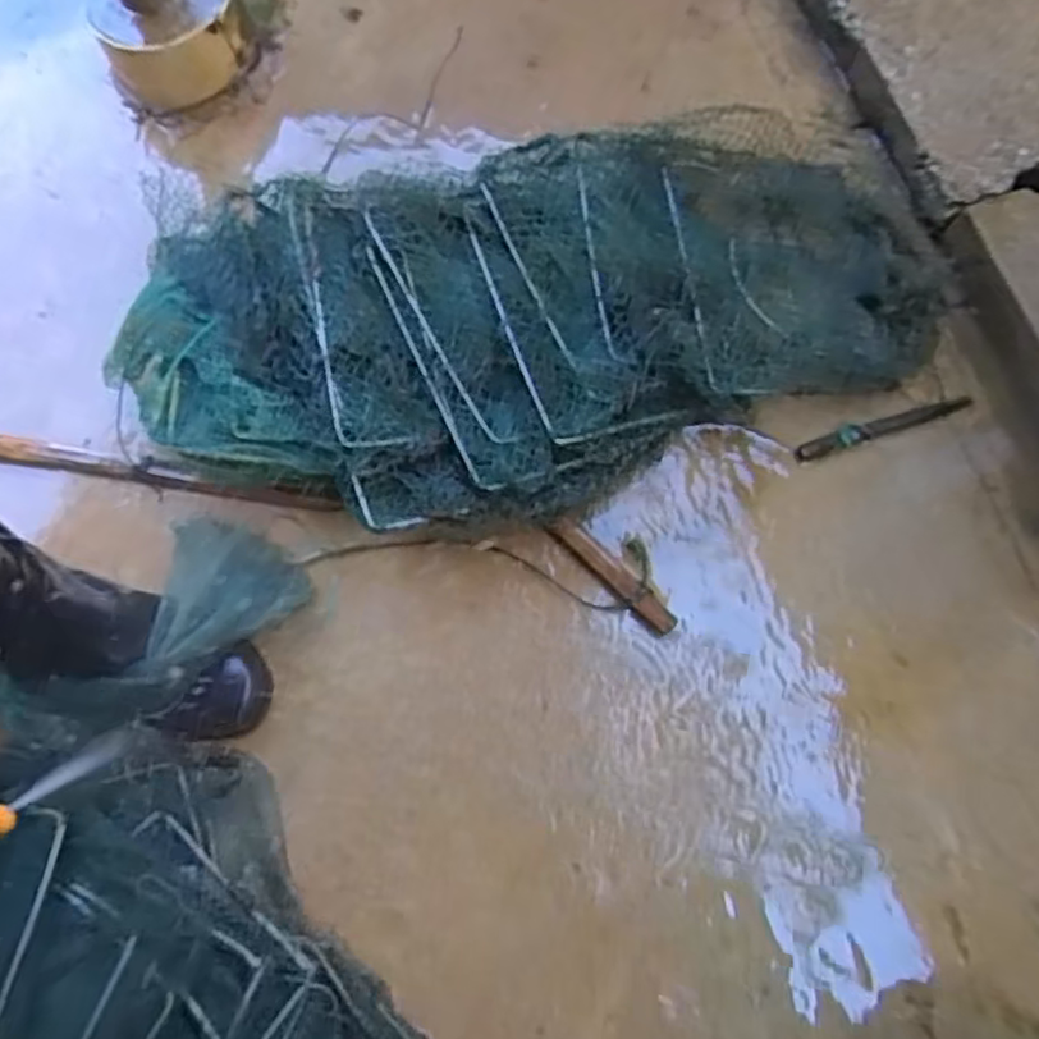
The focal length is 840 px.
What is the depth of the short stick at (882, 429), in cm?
80.5
